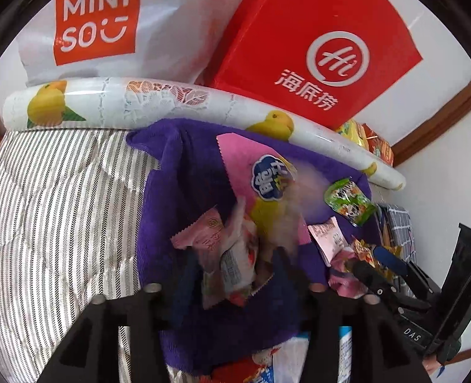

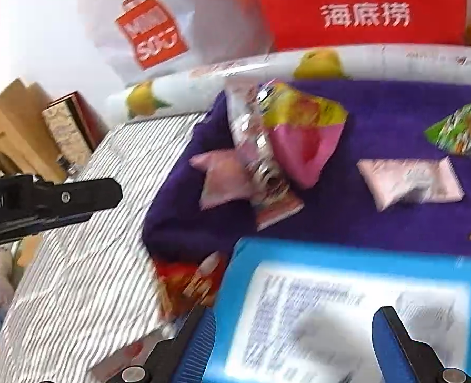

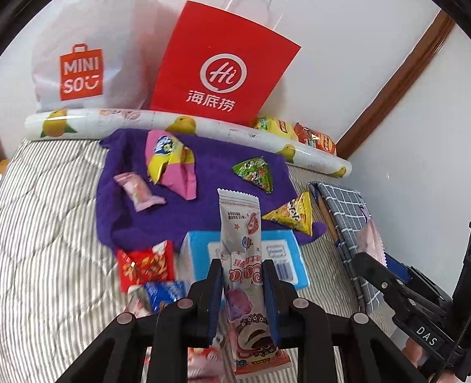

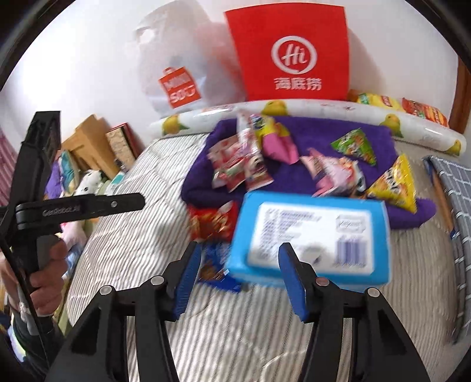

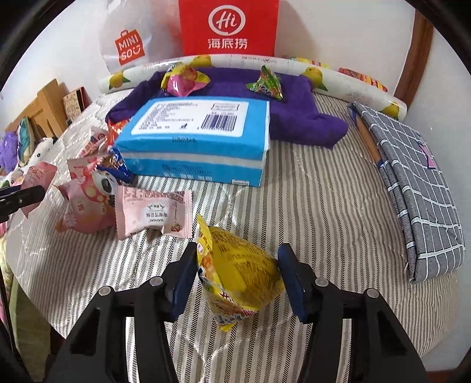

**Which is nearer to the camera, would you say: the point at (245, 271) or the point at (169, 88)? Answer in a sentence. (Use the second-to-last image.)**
The point at (245, 271) is closer.

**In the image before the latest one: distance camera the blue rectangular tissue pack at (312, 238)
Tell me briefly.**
About 14.9 cm.

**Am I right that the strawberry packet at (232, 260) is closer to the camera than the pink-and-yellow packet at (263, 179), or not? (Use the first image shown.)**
yes

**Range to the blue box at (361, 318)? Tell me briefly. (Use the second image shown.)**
Looks like 13.5 cm.

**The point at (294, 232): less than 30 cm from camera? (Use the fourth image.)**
yes

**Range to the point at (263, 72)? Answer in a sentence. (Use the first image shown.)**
The camera is 19.2 cm from the point at (263, 72).

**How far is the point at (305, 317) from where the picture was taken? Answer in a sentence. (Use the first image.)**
It's roughly 6.2 cm from the lens.

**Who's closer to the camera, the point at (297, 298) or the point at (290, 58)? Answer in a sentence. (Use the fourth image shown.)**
It looks like the point at (297, 298) is nearer.

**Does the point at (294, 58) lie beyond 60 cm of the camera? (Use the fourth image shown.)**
no

